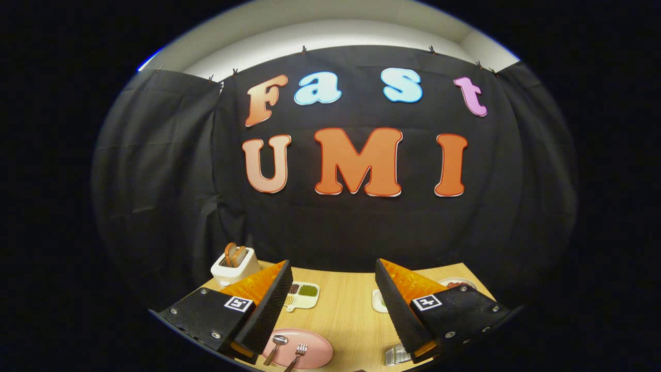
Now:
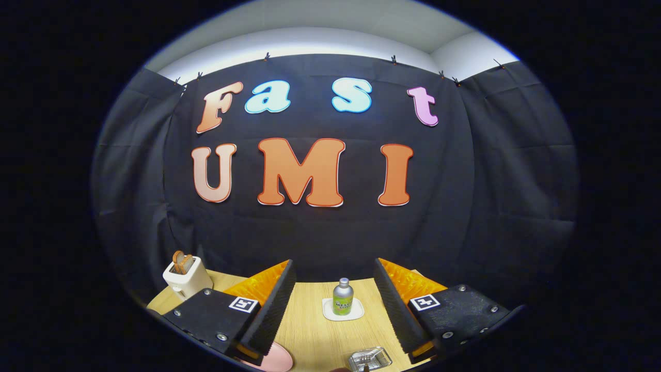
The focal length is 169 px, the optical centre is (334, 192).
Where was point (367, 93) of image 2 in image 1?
[417, 83]
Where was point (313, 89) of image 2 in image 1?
[362, 80]
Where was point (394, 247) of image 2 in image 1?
[446, 239]
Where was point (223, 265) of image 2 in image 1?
[274, 256]
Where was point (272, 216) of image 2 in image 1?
[329, 206]
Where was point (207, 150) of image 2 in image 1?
[260, 142]
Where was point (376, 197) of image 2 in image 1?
[433, 187]
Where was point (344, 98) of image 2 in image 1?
[395, 88]
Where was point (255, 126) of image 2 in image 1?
[307, 118]
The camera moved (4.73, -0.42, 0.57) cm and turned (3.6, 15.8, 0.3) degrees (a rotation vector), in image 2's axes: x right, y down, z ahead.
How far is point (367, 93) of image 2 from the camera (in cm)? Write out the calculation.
In image 1: (417, 83)
Lens distortion: too large to triangulate
Depth ≈ 62.0 cm
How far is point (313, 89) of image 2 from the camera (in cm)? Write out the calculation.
In image 1: (362, 80)
Lens distortion: too large to triangulate
Depth ≈ 60.9 cm
